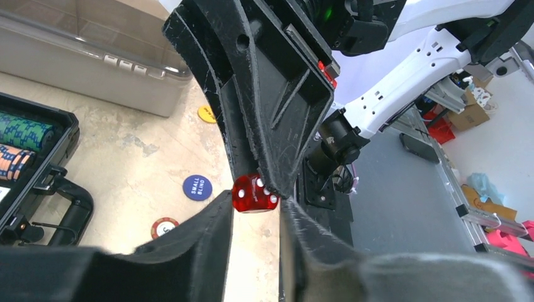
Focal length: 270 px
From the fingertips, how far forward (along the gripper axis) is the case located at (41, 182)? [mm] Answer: Depth-wise, along the approach, the case located at (41, 182) lies in front of the fingers by 100 millimeters.
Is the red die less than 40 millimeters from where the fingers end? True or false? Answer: true
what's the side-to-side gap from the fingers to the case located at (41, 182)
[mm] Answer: The lateral move that lines the hand up with the case located at (41, 182) is 256 millimeters to the left.
